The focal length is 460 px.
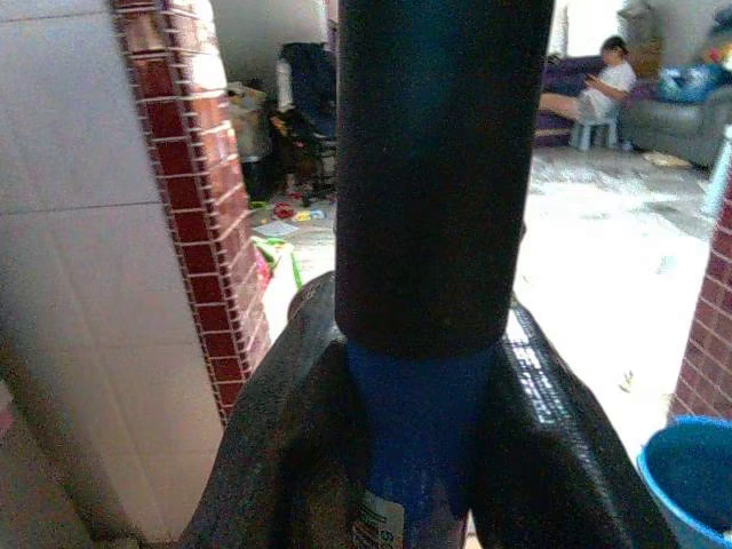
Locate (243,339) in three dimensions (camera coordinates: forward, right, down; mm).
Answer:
(736, -196, 111)

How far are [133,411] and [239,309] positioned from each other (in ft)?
0.97

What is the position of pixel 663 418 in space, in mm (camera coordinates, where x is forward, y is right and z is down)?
(1155, 732, 369)

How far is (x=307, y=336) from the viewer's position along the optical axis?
66 millimetres

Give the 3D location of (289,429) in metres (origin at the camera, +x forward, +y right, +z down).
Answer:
(0.056, -0.009, 0.019)

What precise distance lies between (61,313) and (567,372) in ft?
2.78

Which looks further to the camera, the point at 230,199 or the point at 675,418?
the point at 675,418

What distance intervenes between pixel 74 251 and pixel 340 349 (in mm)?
758

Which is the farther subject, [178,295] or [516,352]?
[178,295]

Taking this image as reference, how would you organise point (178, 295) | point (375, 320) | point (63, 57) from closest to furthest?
point (375, 320) → point (63, 57) → point (178, 295)

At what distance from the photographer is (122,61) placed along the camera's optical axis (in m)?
0.57

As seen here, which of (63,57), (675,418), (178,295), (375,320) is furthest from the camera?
(675,418)

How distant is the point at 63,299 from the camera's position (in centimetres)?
72.7

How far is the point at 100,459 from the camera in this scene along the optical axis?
867 millimetres

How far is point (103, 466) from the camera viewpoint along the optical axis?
2.865ft

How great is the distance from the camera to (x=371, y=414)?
6.4 centimetres

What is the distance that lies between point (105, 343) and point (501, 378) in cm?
82.8

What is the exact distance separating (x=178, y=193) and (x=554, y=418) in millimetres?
654

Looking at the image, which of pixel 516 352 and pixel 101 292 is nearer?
pixel 516 352

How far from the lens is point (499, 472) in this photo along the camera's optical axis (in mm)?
63

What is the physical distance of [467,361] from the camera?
2.38 inches

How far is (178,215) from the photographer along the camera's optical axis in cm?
64.9
